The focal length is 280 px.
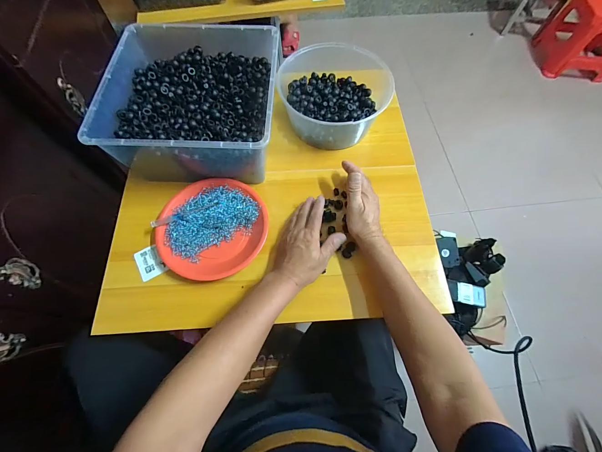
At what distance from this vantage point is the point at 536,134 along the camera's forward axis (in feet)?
4.40

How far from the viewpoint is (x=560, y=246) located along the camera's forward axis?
1.08 meters

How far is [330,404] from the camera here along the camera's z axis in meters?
0.48

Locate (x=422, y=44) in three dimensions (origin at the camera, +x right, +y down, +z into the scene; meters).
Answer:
(0.770, -1.148, 1.768)

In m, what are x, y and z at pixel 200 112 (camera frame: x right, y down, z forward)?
(-0.196, -0.221, 0.541)

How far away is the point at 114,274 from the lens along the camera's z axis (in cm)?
48.0

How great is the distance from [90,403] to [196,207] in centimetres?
36.4

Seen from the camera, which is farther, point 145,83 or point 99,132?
point 145,83

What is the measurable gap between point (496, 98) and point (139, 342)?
2060 mm

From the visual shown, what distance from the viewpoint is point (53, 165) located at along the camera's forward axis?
1.853 ft

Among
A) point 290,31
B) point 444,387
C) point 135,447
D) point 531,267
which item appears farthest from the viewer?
point 290,31

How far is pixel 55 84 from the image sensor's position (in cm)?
52.8

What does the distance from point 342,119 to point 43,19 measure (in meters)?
0.60

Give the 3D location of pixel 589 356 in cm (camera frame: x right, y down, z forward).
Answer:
(104.3, 46.9, 100.7)

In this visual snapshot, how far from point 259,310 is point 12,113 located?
1.809 feet

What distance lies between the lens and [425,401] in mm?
333

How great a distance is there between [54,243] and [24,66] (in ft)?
1.03

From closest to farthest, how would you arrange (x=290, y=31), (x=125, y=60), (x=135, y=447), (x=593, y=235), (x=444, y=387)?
1. (x=135, y=447)
2. (x=444, y=387)
3. (x=125, y=60)
4. (x=593, y=235)
5. (x=290, y=31)

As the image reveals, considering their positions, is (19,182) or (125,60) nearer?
(19,182)

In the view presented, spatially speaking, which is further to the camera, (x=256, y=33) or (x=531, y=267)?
(x=531, y=267)

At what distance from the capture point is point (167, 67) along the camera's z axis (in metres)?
0.57

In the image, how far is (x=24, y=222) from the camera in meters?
0.49

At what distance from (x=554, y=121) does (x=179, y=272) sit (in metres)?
1.74
